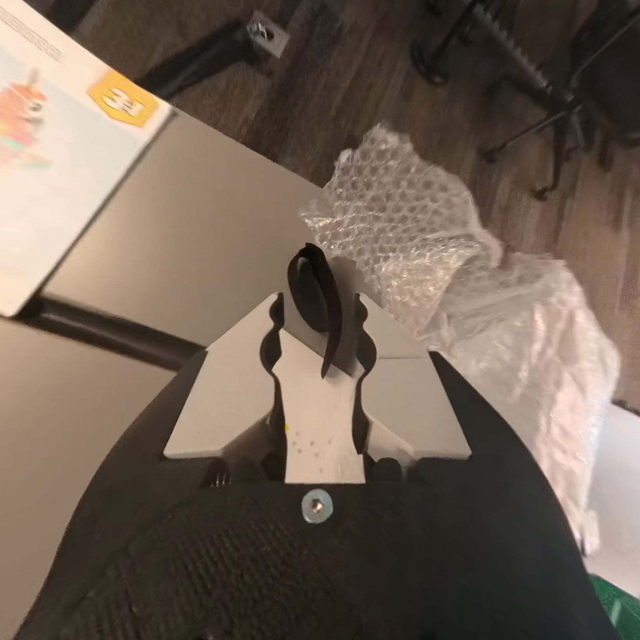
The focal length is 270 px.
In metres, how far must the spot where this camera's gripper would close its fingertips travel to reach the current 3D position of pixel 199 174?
0.136

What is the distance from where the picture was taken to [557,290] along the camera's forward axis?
13.9cm

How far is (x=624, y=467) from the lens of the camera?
457 millimetres

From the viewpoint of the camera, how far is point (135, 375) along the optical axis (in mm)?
174

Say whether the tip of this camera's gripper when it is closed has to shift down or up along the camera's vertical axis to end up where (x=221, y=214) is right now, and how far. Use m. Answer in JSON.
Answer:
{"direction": "up", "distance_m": 0.065}

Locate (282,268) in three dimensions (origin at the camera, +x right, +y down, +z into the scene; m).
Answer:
(-0.029, -0.040, 0.211)

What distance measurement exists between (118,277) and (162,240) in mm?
36

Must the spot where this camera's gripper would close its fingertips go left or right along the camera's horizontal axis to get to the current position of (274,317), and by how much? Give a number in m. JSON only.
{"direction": "left", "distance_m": 0.020}

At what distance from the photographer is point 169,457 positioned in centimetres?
6.2

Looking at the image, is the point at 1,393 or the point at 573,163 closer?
the point at 1,393

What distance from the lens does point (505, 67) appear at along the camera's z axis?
1.534 m

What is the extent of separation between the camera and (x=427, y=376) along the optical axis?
0.274ft

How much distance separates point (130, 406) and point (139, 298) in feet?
0.230

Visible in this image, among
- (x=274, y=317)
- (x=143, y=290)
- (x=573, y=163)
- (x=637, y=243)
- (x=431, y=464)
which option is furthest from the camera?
(x=637, y=243)

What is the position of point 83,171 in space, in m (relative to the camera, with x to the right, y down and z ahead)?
(-0.153, -0.096, 0.174)

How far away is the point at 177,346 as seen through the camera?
18.4 centimetres

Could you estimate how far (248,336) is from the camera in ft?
0.333

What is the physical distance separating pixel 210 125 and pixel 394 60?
975mm

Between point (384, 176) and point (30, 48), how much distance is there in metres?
0.233

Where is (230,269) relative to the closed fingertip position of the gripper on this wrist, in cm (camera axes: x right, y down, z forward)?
(-6.6, -2.4, 4.5)

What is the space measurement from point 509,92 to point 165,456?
2.266 metres

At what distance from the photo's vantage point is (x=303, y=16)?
115.3 cm

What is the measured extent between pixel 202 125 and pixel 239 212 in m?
0.070

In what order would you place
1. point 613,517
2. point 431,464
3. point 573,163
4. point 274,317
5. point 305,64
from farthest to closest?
point 573,163, point 305,64, point 613,517, point 274,317, point 431,464

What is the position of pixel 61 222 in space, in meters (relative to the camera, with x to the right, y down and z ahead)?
(-0.162, -0.061, 0.168)

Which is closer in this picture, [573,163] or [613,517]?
[613,517]

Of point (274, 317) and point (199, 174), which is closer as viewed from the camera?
point (274, 317)
